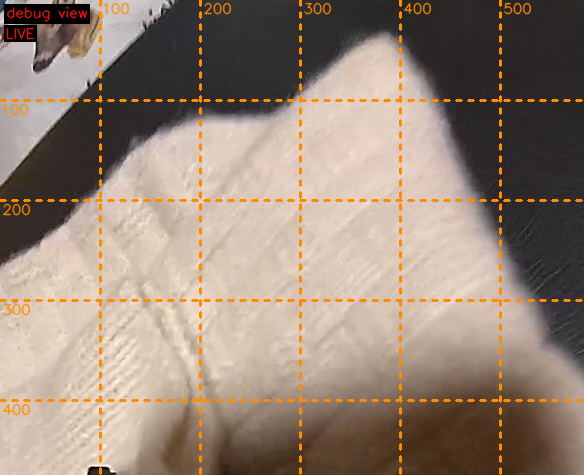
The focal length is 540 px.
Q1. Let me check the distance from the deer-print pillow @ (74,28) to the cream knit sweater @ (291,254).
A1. about 20.9 inches

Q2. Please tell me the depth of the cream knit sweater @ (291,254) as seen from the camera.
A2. about 6.1 inches

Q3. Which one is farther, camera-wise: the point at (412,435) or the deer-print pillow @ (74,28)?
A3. the deer-print pillow @ (74,28)

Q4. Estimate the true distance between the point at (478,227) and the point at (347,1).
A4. about 5.2 inches

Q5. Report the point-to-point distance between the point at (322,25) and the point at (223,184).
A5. about 3.5 inches

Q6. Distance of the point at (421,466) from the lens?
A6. about 4.3 inches

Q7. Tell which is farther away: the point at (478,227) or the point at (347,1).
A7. the point at (347,1)

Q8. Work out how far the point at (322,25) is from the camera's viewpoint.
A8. about 8.5 inches

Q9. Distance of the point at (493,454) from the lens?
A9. about 4.1 inches

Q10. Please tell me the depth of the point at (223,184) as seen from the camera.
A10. about 7.1 inches

